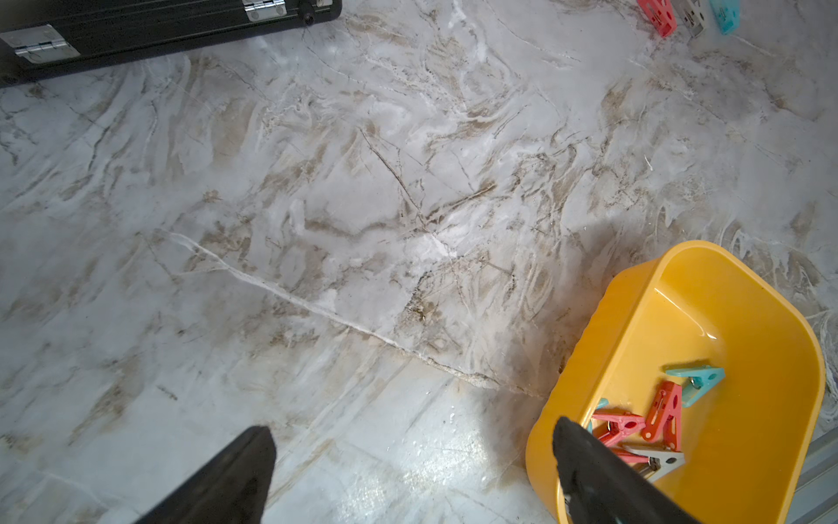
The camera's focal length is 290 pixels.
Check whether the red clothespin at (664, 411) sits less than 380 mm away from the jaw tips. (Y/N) Y.
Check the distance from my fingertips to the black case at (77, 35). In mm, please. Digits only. 344
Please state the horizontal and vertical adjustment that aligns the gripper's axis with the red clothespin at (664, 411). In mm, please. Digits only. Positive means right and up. [224, -136]
